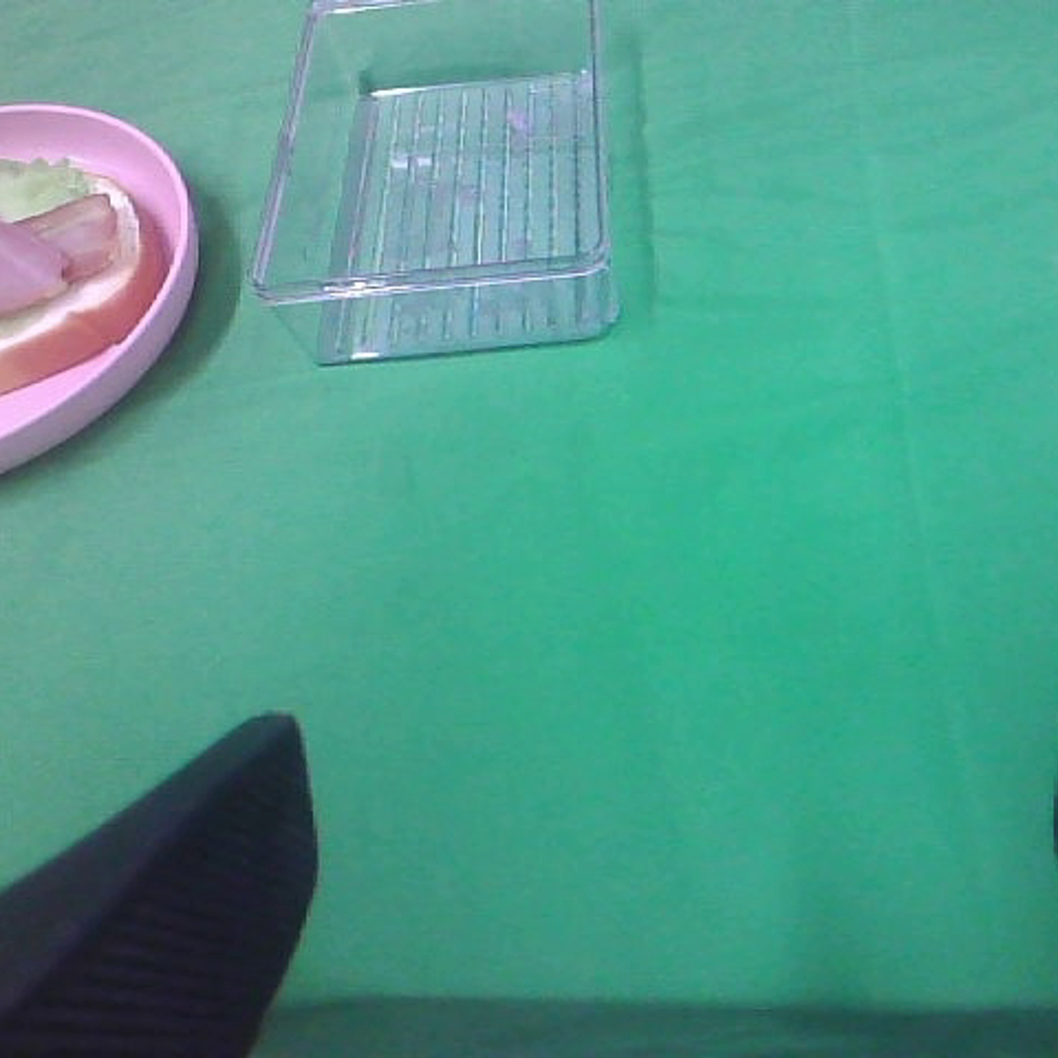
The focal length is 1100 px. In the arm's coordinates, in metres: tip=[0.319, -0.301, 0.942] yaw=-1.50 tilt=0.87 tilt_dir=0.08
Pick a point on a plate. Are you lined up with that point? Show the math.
Plate: at (12, 428)
Going straight down, the gripper lands at: (662, 972)
Offset right in the image ≈ -0.230 m
Offset up in the image ≈ 0.182 m
Image right, in the arm's axes = (cos(yaw), sin(yaw)) = (cos(-1.50), sin(-1.50)) = (0.071, -0.997)
Image up, in the arm's axes = (-sin(yaw), cos(yaw)) = (0.997, 0.071)
Move = offset right · image right + offset up · image up = -0.230 · (0.071, -0.997) + 0.182 · (0.997, 0.071) = (0.165, 0.242) m
New position = tip + move = (0.319, -0.301) + (0.165, 0.242) = (0.484, -0.059) m
Length of the move = √(0.165² + 0.242²) = 0.293 m
Lined up (within 0.02 m)? 0.293 ≥ 0.02, so no
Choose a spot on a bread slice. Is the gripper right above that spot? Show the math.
Bread slice: at (36, 342)
Going straight down, the gripper lands at: (662, 972)
Offset right in the image ≈ -0.242 m
Offset up in the image ≈ 0.231 m
Image right, in the arm's axes = (cos(yaw), sin(yaw)) = (cos(-1.50), sin(-1.50)) = (0.071, -0.997)
Image up, in the arm's axes = (-sin(yaw), cos(yaw)) = (0.997, 0.071)
Move = offset right · image right + offset up · image up = -0.242 · (0.071, -0.997) + 0.231 · (0.997, 0.071) = (0.213, 0.258) m
New position = tip + move = (0.319, -0.301) + (0.213, 0.258) = (0.532, -0.043) m
Length of the move = √(0.213² + 0.258²) = 0.335 m
Lined up (within 0.02 m)? 0.335 ≥ 0.02, so no
